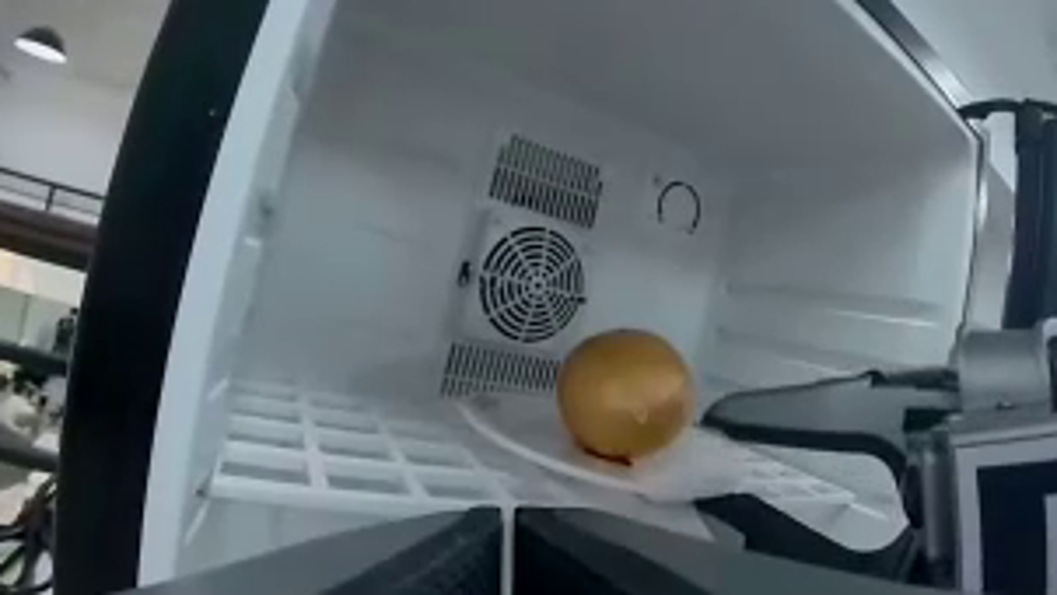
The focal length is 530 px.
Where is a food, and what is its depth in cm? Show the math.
Position in the image: (628, 393)
Endpoints: (558, 395), (691, 395)
Size in the image = 691 - 558 = 133 px
Real size ~ 6.6 cm
Depth = focal length * real size / size in the image = 530 * 6.6 / 133 = 26.3 cm
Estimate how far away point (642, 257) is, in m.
0.416
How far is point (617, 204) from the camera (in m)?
0.404
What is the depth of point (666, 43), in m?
0.275
